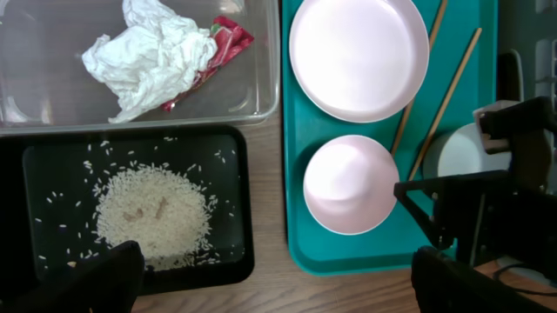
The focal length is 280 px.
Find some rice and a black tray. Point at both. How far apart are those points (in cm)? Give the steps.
Rice: at (145, 216), depth ≈ 34.7 cm
Black tray: at (45, 157), depth ≈ 32.8 cm
Gap across the image ≈ 13.1 cm
Depth gap = 34.7 - 32.8 = 1.9 cm
Distance = √(gap across the image² + depth gap²) = √(13.1² + 1.9²) = 13.2 cm
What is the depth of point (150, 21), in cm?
30.2
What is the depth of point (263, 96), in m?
0.359
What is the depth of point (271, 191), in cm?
37.2
